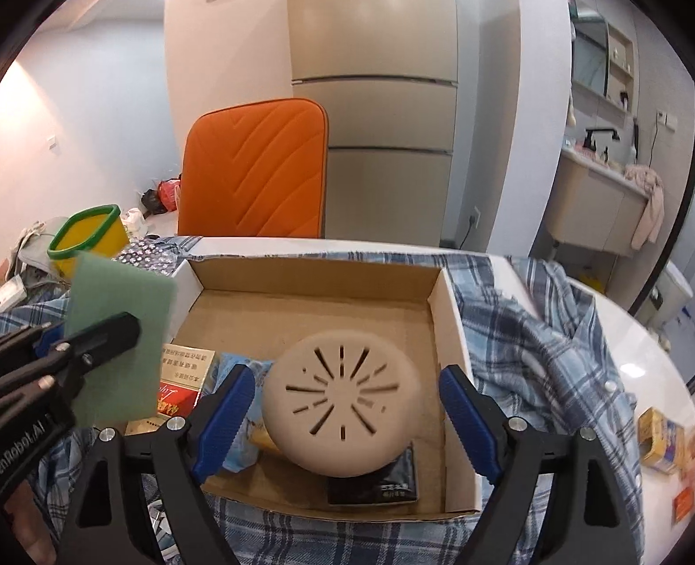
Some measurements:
**Question:** Does pixel (x=241, y=147) fall at a range of less than 30 centimetres from the camera?
**Answer:** nope

**Question:** So how far away from us is pixel (x=432, y=335) in this picture in centimetres?
**Answer:** 21.2 centimetres

**Question:** Camera distance of pixel (x=312, y=65) in centimetres?
**Answer:** 63.7 centimetres

**Question:** From the camera's point of view, which is nearer: pixel (x=222, y=404) or pixel (x=246, y=145)?
**Answer:** pixel (x=222, y=404)

